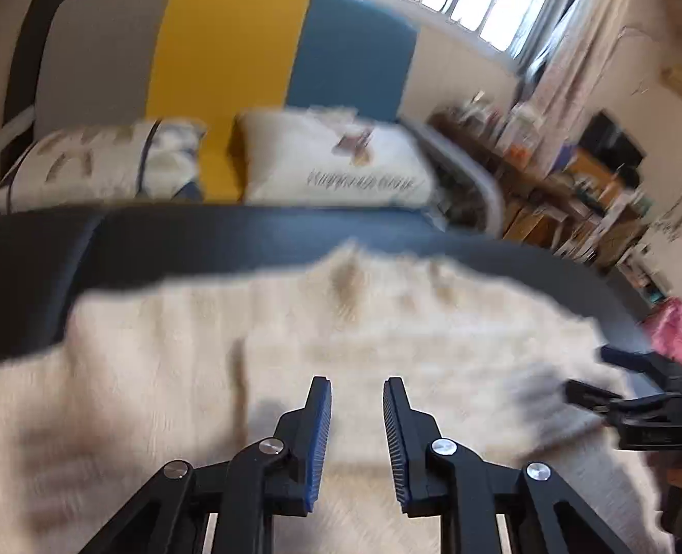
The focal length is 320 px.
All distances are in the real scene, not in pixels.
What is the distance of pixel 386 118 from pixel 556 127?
0.952 m

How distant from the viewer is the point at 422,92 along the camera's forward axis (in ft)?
3.996

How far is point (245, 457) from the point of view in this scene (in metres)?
0.069

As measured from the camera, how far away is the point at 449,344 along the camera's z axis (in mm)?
216

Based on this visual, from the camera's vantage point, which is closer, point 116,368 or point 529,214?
point 116,368

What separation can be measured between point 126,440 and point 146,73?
0.960 meters

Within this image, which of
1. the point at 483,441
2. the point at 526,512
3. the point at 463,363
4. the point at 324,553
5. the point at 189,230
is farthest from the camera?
the point at 189,230

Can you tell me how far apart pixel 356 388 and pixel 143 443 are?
119mm

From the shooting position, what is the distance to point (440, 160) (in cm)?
85.0

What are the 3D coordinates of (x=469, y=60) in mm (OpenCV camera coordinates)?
(582, -1044, 1145)

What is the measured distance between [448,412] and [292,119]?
0.768 m

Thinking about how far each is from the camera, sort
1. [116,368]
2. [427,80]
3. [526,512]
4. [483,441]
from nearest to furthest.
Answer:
1. [526,512]
2. [116,368]
3. [483,441]
4. [427,80]

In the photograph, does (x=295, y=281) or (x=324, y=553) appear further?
(x=295, y=281)

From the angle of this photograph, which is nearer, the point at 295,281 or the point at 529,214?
the point at 295,281

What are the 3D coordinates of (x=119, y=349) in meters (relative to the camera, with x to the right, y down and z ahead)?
(-0.120, 0.036, 0.135)

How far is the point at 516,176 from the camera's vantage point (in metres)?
1.132

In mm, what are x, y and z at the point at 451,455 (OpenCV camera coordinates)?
(28, 46, 68)

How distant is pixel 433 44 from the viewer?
41.63 inches

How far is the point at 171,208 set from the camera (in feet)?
0.898

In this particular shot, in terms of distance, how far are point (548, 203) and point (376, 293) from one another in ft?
4.515

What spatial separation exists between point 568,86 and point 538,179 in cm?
66.6

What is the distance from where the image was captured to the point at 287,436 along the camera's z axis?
8.2 cm

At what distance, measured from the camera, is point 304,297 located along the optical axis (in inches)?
8.12
